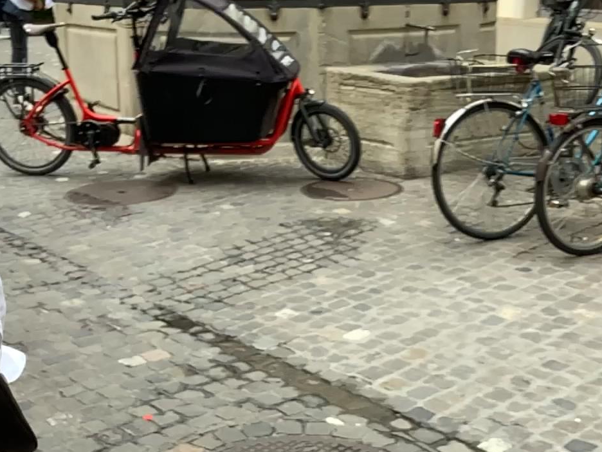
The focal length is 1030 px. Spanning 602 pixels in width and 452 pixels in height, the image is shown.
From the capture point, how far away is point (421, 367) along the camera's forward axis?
3.76 metres

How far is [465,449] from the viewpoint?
10.3ft

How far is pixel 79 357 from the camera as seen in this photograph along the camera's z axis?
3.87 meters

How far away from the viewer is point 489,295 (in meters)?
4.50

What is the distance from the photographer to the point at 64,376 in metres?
3.67

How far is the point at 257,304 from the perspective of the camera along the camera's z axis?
176 inches
